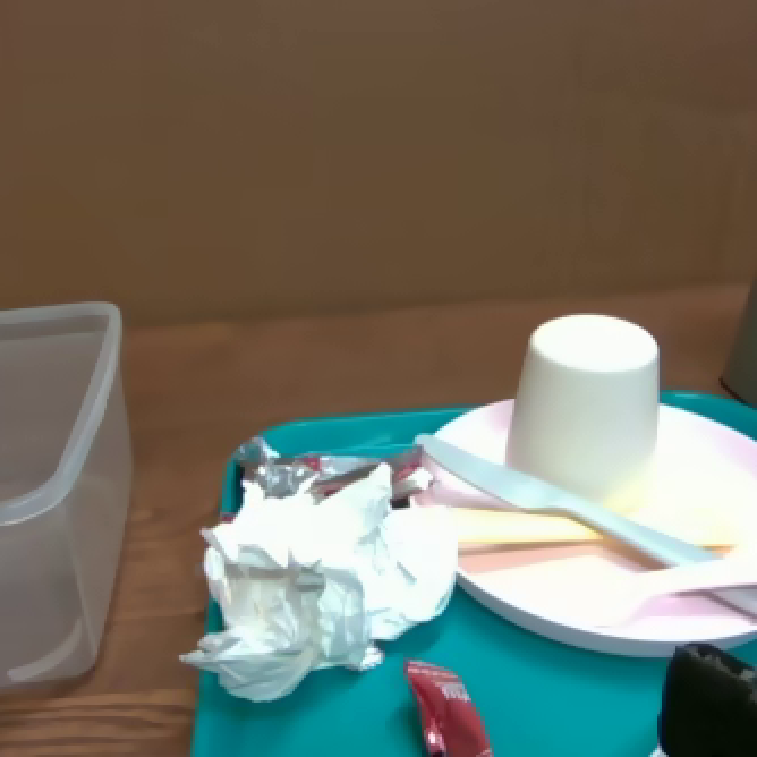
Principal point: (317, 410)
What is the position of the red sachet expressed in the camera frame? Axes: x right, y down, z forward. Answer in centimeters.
(4.7, 11.0, 24.5)
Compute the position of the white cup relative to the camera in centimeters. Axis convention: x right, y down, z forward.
(12.1, -0.4, 32.7)
